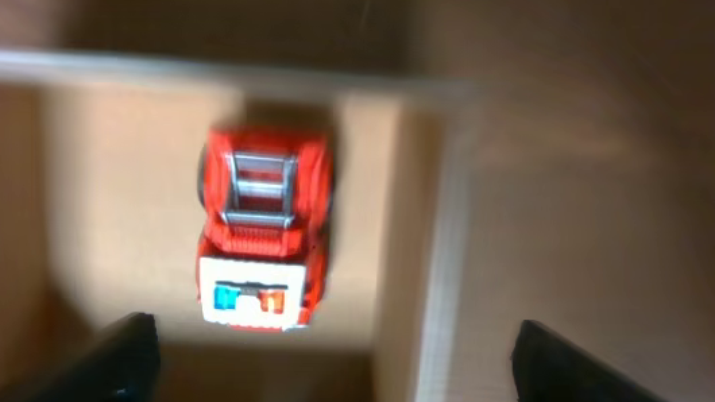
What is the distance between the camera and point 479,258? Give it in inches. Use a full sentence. Point 479,258 sits 9.9 inches from the camera.
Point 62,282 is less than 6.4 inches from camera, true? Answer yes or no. No
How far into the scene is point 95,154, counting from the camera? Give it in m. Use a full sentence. Point 95,154 appears at a camera distance of 0.221 metres.
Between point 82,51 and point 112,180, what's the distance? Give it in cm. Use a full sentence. The distance of point 82,51 from point 112,180 is about 6.7 centimetres.
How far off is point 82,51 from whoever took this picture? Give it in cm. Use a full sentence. Point 82,51 lies at roughly 21.2 centimetres from the camera.
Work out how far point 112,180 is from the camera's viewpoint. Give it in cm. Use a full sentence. The camera is separated from point 112,180 by 22.5 centimetres.
